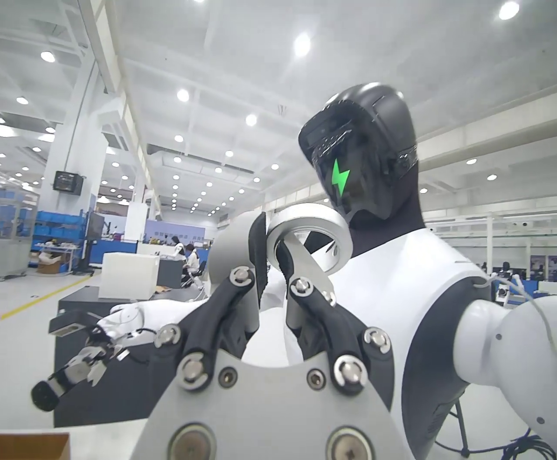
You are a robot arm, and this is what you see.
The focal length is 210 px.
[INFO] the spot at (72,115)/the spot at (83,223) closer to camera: The spot at (72,115)
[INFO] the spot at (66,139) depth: 4.61 meters
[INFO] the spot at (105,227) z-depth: 7.25 meters
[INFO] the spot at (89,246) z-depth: 5.90 meters
